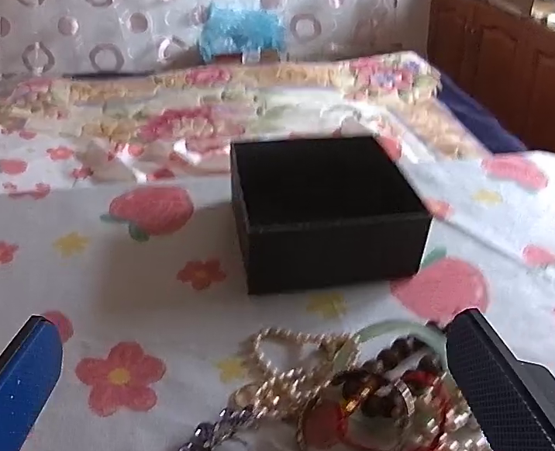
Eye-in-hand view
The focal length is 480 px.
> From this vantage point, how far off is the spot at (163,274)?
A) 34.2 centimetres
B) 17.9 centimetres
A)
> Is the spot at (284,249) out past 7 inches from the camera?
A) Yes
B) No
A)
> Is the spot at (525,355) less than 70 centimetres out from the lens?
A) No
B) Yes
B)
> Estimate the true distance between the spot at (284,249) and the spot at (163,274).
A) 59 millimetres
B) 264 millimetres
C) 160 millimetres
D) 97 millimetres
D)
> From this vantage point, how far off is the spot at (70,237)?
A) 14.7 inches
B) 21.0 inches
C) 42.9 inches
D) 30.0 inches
A)
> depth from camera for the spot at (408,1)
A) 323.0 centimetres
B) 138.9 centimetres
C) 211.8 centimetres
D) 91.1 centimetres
C)
